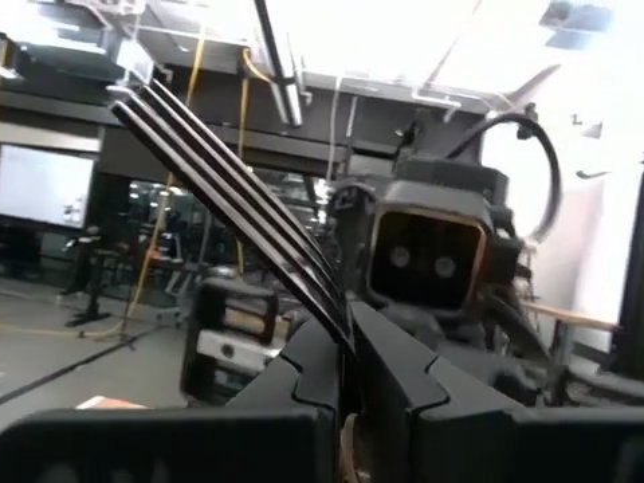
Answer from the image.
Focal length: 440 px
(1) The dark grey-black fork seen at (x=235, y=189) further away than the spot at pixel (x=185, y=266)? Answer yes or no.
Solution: No
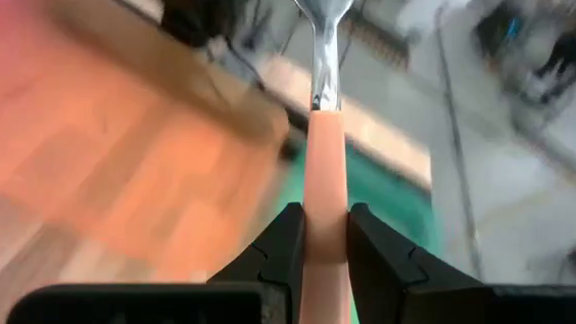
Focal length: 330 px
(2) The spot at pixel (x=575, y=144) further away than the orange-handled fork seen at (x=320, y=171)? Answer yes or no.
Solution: Yes
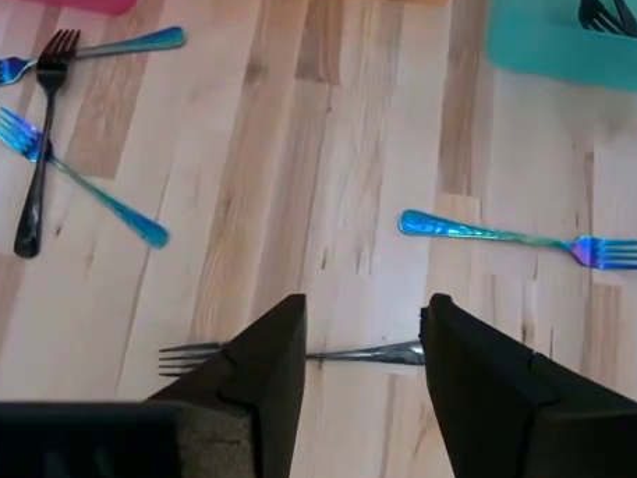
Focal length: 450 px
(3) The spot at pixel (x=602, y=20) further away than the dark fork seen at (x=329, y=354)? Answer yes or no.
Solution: Yes
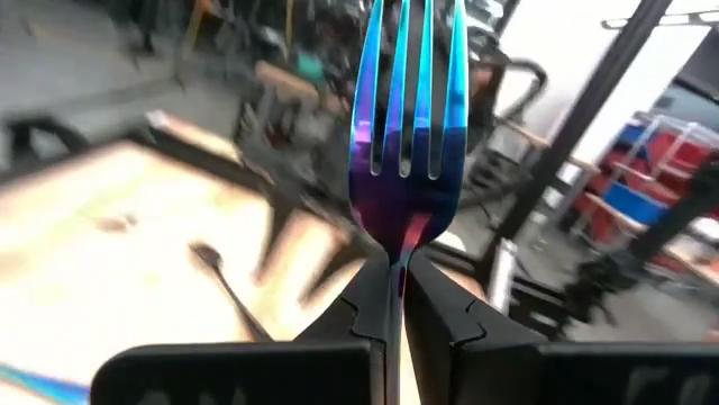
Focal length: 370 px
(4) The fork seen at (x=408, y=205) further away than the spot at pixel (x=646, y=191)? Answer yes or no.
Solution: No
